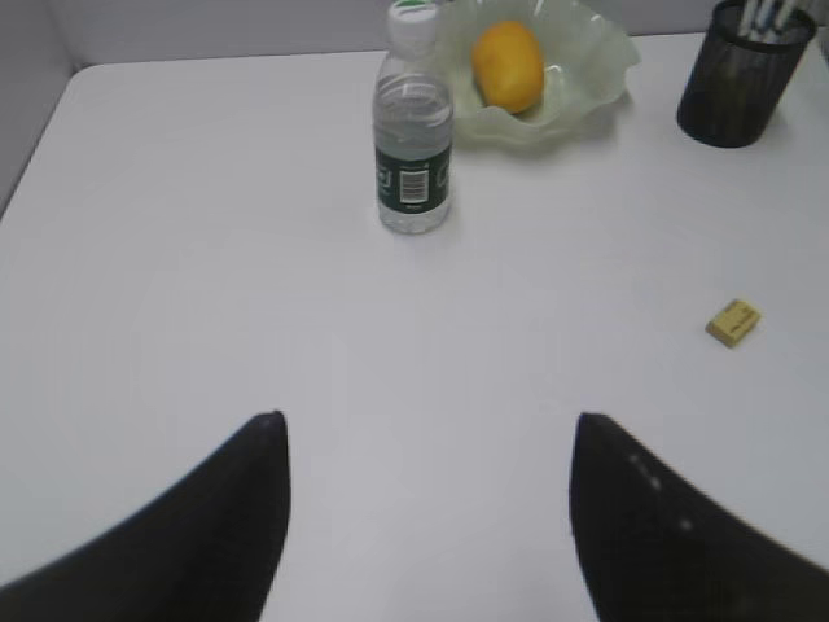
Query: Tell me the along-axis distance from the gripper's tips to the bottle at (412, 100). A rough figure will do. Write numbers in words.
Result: Thirty-five centimetres
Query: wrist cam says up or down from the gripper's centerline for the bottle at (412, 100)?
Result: Up
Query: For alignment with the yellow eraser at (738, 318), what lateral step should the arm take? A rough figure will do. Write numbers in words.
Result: Right: twenty-two centimetres
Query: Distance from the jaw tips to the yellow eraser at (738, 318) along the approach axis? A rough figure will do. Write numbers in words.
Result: Thirty centimetres
